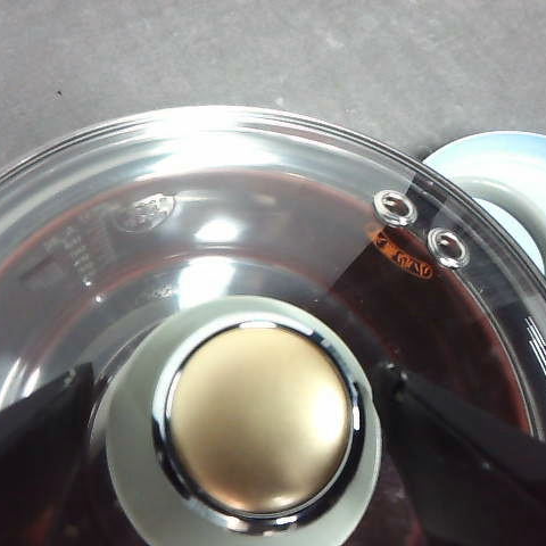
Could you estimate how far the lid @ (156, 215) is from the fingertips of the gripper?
Around 92 millimetres to the lid @ (156, 215).

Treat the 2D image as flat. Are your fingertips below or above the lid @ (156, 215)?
In the 2D image, the fingertips are below the lid @ (156, 215).

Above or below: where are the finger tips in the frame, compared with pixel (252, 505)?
In the frame, the finger tips are above pixel (252, 505).

